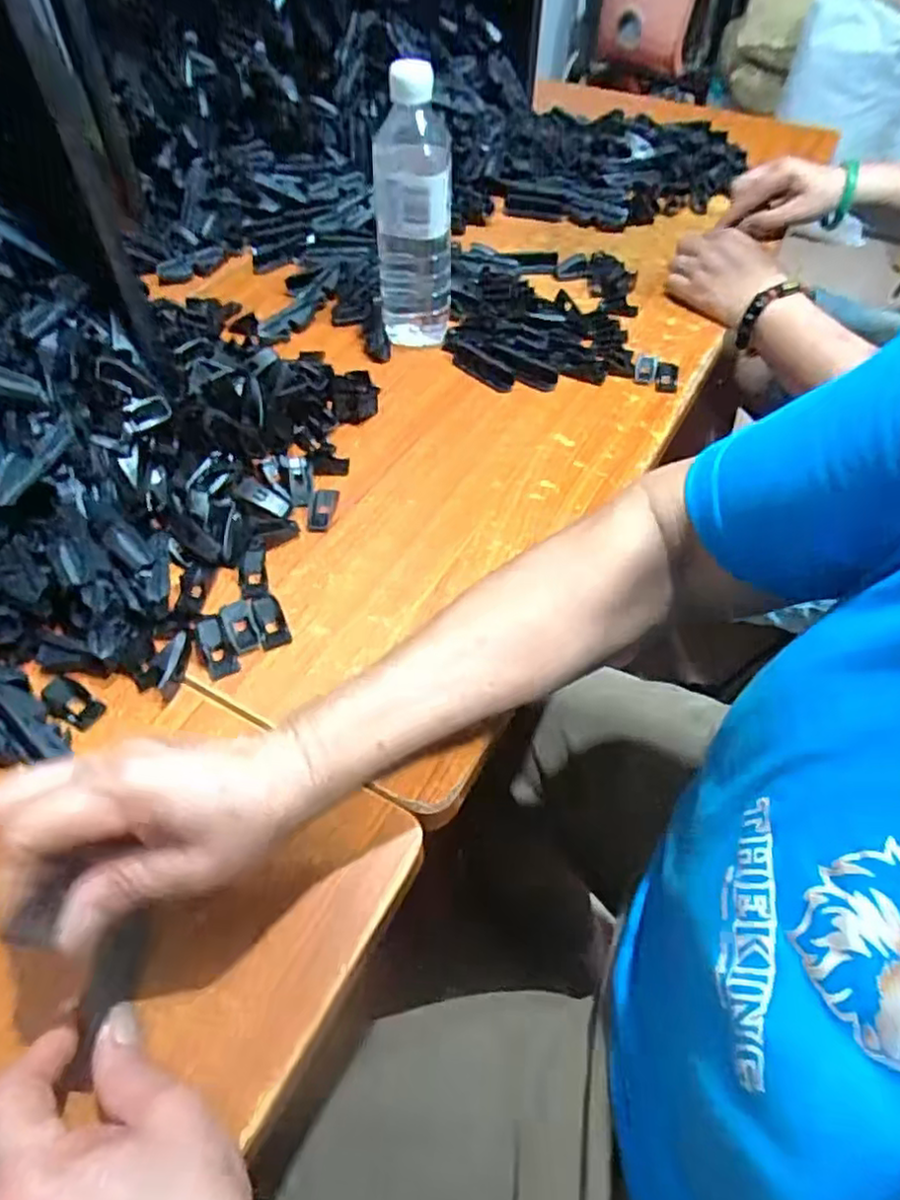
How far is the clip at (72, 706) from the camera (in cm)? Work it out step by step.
Edge pixels: (47, 683), (93, 724)
True size: about 3.7 cm
Size in pixels = sqrt((93 - 47)^2 + (724 - 683)^2) = 62 px
Focal length: about 670 px
Distance from the camera = focal length * true size / size in pixels = 670 * 3.7 / 62 = 40.0 cm
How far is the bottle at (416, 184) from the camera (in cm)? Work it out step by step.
Edge pixels: (412, 57), (411, 347)
True size: about 25.0 cm
Size in pixels = sqrt((412 - 411)^2 + (347 - 57)^2) = 290 px
Distance from the camera = focal length * true size / size in pixels = 670 * 25.0 / 290 = 57.8 cm
